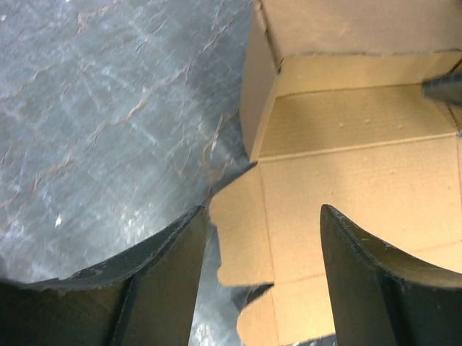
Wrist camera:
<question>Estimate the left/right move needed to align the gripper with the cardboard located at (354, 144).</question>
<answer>6.9 centimeters to the right</answer>
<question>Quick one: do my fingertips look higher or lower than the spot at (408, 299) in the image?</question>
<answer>higher</answer>
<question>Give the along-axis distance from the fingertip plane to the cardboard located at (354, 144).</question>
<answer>8.7 centimeters</answer>
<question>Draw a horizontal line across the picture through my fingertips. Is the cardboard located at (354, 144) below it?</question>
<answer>no</answer>
